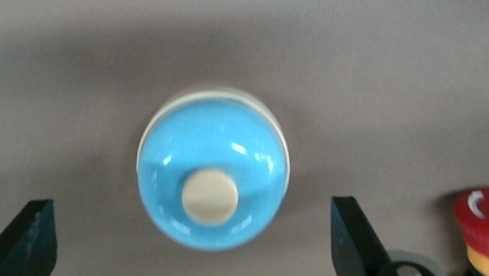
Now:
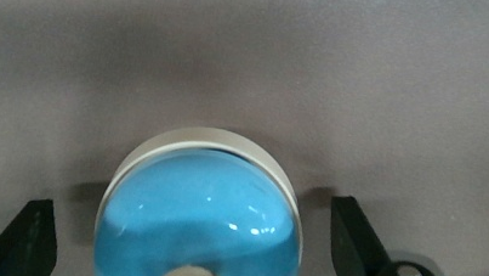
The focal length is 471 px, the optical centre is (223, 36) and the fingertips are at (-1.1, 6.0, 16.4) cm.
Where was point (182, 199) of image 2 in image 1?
[203, 132]
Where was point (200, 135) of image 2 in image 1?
[215, 89]
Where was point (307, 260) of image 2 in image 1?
[294, 195]
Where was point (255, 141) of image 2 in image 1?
[257, 98]
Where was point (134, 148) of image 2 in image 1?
[162, 105]
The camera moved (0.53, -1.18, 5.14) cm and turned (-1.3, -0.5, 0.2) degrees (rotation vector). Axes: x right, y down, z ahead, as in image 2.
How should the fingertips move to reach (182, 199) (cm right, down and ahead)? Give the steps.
Match in image 1: (203, 132)
Lens distortion: small
With the camera's turn undone = (203, 132) rotated by (1.3, 0.5, -0.2) degrees = (208, 121)
Disparity in y = 121 - 199 = -78 px
Pixels from centre = 121 - 36 = 85 px
Depth = (focal length * move down - pixels from centre * move ahead) / disparity = (471 * (-1.18) - 85 * 5.14) / (-78) = (-555.78 - 436.9) / (-78) = -992.68 / (-78) = 12.7 cm
Right of the camera = (x - centre x) * depth / focal length = (182 - 223) * 12.7 / 471 = -1.1 cm
Down from the camera = (y - centre y) * depth / focal length = (199 - 36) * 12.7 / 471 = 4.4 cm
Offset = (right, down, depth) - fingertips = (-1.1, 4.4, 12.7) - (-1.1, 6.0, 16.4) = (0.0, -1.6, -3.7) cm
If I closed now, would that point be between the fingertips? no
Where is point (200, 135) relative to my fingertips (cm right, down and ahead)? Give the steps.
Match in image 1: (215, 89)
Lens distortion: small
With the camera's turn undone = (215, 89) rotated by (1.3, 0.5, -0.2) degrees = (219, 78)
Disparity in y = 78 - 135 = -57 px
Pixels from centre = 78 - 36 = 42 px
Depth = (focal length * move down - pixels from centre * move ahead) / disparity = (471 * (-1.18) - 42 * 5.14) / (-57) = (-555.78 - 215.88) / (-57) = -771.66 / (-57) = 13.5 cm
Right of the camera = (x - centre x) * depth / focal length = (200 - 223) * 13.5 / 471 = -0.7 cm
Down from the camera = (y - centre y) * depth / focal length = (135 - 36) * 13.5 / 471 = 2.8 cm
Offset = (right, down, depth) - fingertips = (-0.7, 2.8, 13.5) - (-1.1, 6.0, 16.4) = (0.4, -3.2, -2.9) cm
If I closed now, would that point be between the fingertips? no
